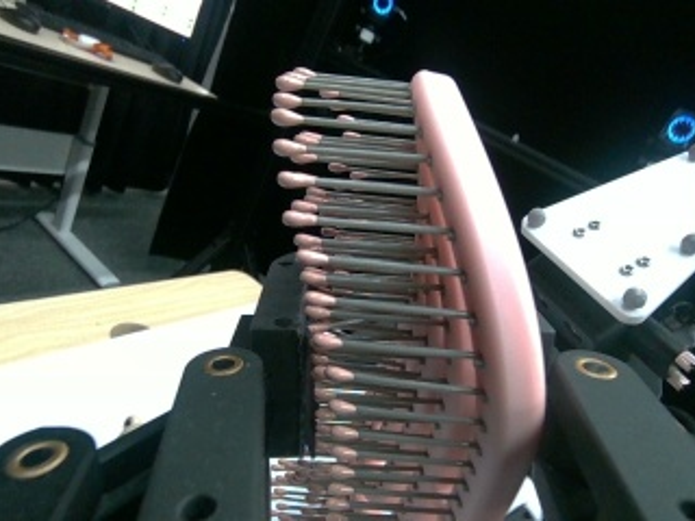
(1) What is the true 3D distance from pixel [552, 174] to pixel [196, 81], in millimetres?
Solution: about 1517mm
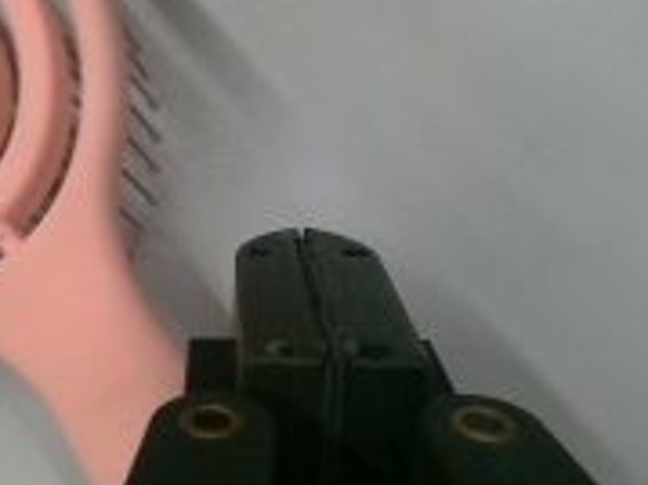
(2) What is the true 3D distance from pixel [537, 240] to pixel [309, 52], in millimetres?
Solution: about 53mm
